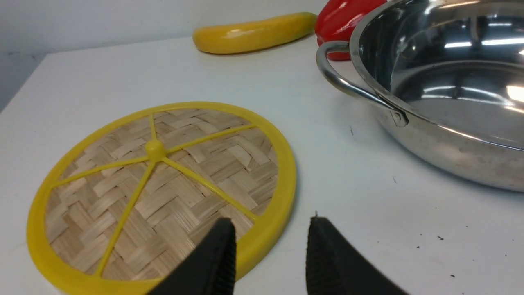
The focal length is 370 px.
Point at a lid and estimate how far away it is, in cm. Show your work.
Pixel: (186, 165)
Endpoints: (28, 219), (295, 177)
Size in the image = √((295 - 28)² + (219 - 177)²) = 270 px
Real size ≈ 20.6 cm
Distance = focal length · real size / size in the image = 370 · 20.6 / 270 = 28.2 cm
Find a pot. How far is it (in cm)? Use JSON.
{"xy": [435, 49], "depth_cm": 39.6}
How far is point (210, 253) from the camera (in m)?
0.09
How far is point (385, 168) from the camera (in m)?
0.31
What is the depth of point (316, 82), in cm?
41.7
